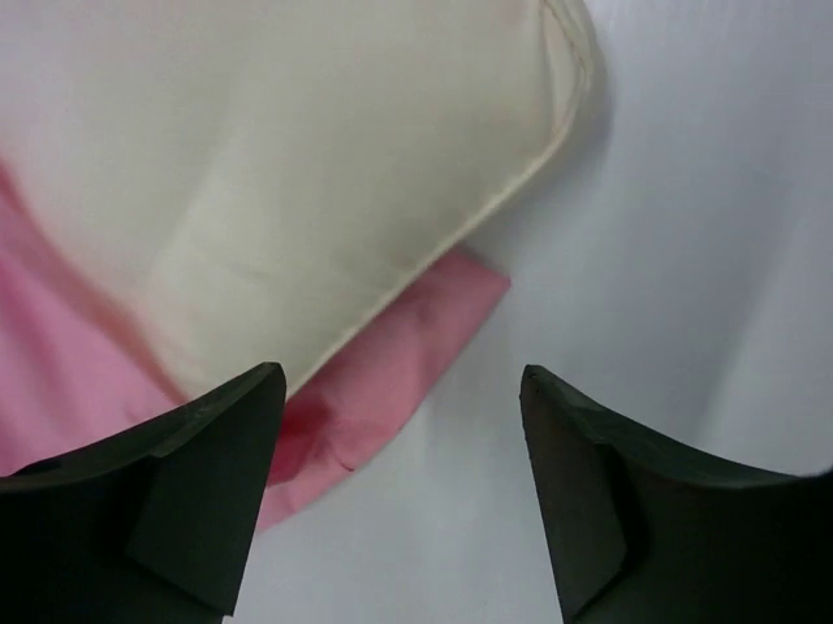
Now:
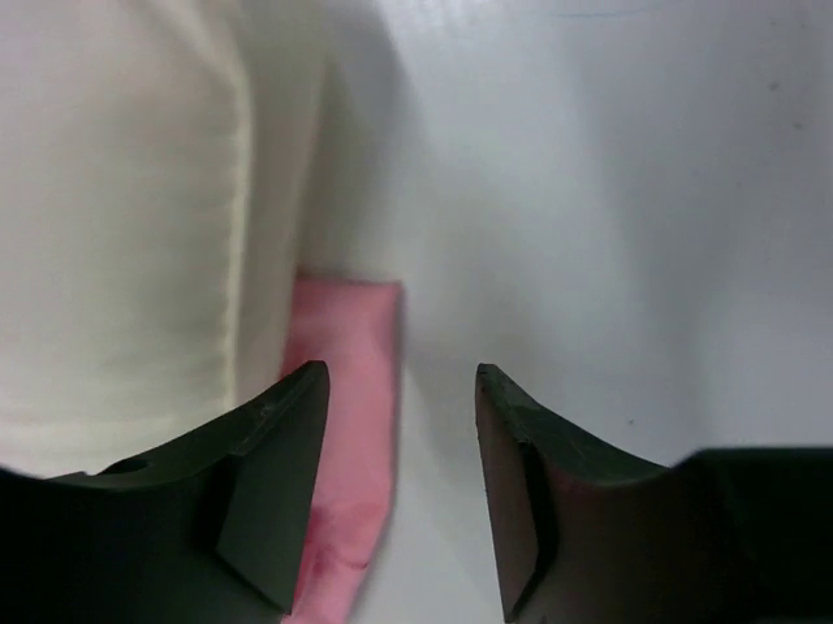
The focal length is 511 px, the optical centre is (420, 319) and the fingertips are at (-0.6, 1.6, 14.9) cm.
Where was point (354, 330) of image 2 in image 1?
[459, 296]
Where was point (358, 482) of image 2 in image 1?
[377, 403]
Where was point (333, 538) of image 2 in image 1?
[335, 439]
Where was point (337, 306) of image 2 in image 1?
[464, 279]
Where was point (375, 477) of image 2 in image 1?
[395, 405]
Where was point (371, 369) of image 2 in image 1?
[453, 330]
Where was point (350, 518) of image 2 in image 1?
[357, 428]
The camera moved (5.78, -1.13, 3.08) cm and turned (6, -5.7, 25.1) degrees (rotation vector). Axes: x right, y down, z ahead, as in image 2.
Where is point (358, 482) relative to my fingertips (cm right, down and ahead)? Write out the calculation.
Match in image 1: (377, 403)
Lens distortion: small
With the camera's turn undone = (377, 403) rotated by (-6, 5.7, -25.1) degrees = (478, 457)
Parallax in x = 478 - 358 = 120 px
Pixels from centre = 478 - 420 = 58 px
Depth = (focal length · move right - pixels from centre · move ahead) / parallax = (511 · 5.78 - 58 · 3.08) / 120 = (2953.58 - 178.64) / 120 = 2774.94 / 120 = 23.1 cm
Right of the camera = (x - centre x) · depth / focal length = (358 - 420) · 23.1 / 511 = -2.8 cm
Down from the camera = (y - centre y) · depth / focal length = (482 - 319) · 23.1 / 511 = 7.4 cm
Offset = (right, down, depth) - fingertips = (-2.8, 7.4, 23.1) - (-0.6, 1.6, 14.9) = (-2.2, 5.8, 8.2) cm
Between the fingers? no
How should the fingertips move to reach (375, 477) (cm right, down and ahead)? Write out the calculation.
Match in image 1: (395, 405)
Lens distortion: small
With the camera's turn undone = (395, 405) rotated by (-6, 5.7, -25.1) degrees = (496, 451)
Parallax in x = 496 - 375 = 121 px
Pixels from centre = 496 - 420 = 76 px
Depth = (focal length · move right - pixels from centre · move ahead) / parallax = (511 · 5.78 - 76 · 3.08) / 121 = (2953.58 - 234.08) / 121 = 2719.5 / 121 = 22.5 cm
Right of the camera = (x - centre x) · depth / focal length = (375 - 420) · 22.5 / 511 = -2.0 cm
Down from the camera = (y - centre y) · depth / focal length = (477 - 319) · 22.5 / 511 = 7.0 cm
Offset = (right, down, depth) - fingertips = (-2.0, 7.0, 22.5) - (-0.6, 1.6, 14.9) = (-1.4, 5.4, 7.6) cm
Between the fingers? no
